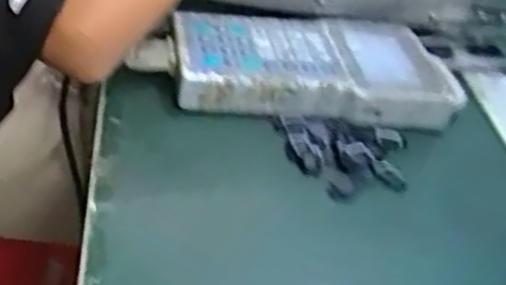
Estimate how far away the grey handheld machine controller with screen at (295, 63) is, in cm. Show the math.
Opposite edges: (125, 63), (464, 91)
Actual size ≈ 26.1 cm
Apparent size = √((464 − 125)² + (91 − 63)²) = 340 px
Focal length ≈ 740 px
Distance = focal length × actual size / apparent size = 740 × 26.1 / 340 = 56.8 cm
